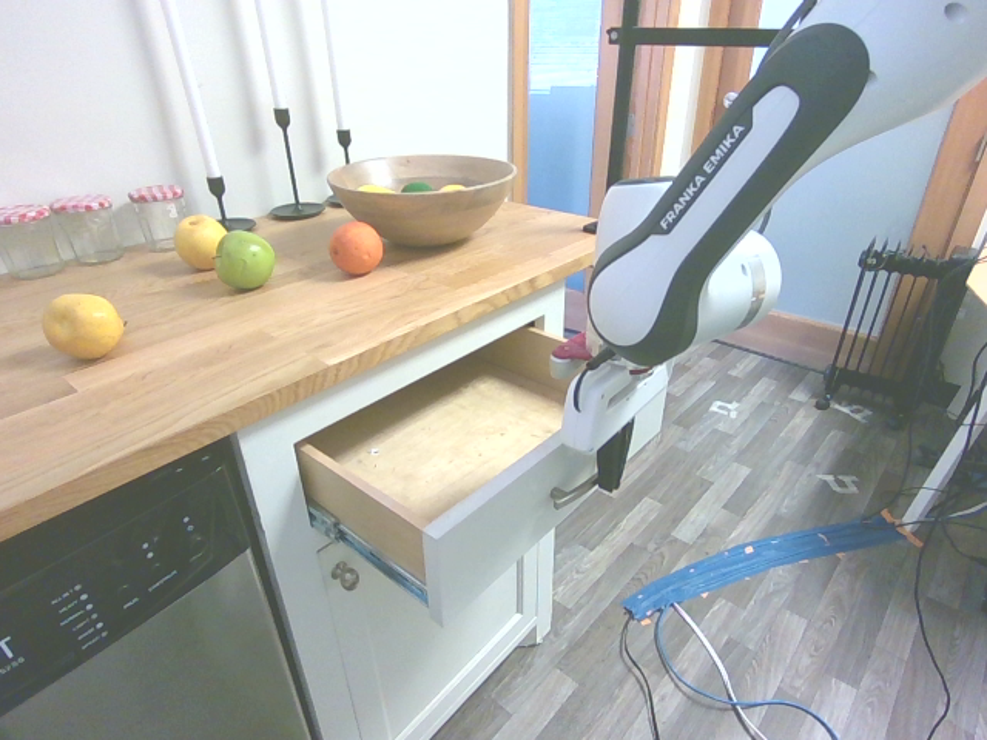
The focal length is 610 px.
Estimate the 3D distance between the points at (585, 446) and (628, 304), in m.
0.180
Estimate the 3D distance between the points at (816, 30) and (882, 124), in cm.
7.1
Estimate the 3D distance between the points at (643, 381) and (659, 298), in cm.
23.0
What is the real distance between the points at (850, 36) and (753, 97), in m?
0.057
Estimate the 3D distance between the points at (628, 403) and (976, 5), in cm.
40.8
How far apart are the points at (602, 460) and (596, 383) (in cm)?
14.4
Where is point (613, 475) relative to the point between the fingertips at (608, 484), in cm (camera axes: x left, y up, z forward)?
-0.1, 1.5, -2.3
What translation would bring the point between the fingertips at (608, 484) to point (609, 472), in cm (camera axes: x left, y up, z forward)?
0.3, 1.8, -2.3
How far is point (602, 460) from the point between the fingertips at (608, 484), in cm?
4.2
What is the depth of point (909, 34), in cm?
34.3
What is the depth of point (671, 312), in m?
0.442
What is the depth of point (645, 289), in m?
0.449
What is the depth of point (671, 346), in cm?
45.8
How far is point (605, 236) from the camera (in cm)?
57.0
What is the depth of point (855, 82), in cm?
34.9
